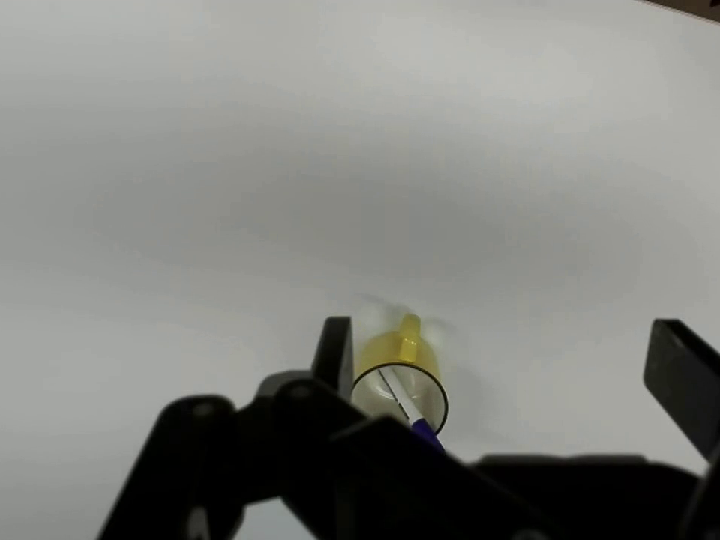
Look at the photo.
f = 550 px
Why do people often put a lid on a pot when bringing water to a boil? A lid traps heat, so the water boils faster.
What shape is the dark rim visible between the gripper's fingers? The dark rim is round.
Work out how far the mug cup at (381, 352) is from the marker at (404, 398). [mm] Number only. 54
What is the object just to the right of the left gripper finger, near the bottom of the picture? It is a yellow mug with a pen or marker in it.
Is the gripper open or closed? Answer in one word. Open.
